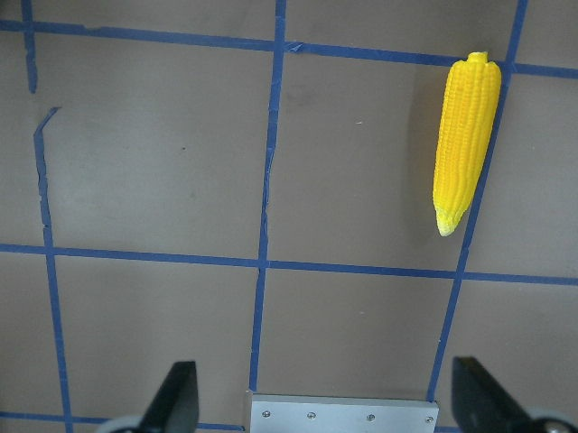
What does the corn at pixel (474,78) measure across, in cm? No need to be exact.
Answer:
5 cm
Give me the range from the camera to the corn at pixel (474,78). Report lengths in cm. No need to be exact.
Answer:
39 cm
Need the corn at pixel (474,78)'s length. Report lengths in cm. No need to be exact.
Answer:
18 cm
